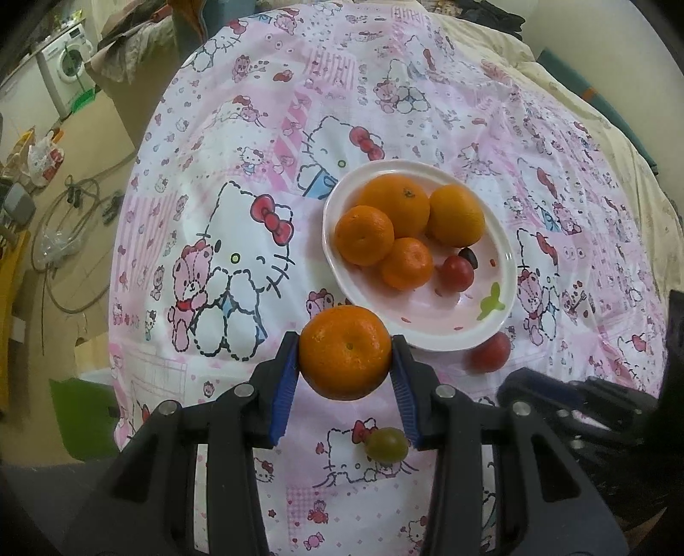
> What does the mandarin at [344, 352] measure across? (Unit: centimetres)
3.9 cm
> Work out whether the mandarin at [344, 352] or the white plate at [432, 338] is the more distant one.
the white plate
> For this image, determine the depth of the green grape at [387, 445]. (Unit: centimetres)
15.2 cm
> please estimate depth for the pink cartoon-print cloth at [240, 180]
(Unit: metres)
0.201 m
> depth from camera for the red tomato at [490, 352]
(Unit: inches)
7.5 in
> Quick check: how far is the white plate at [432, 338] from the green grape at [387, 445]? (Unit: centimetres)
8.7 cm
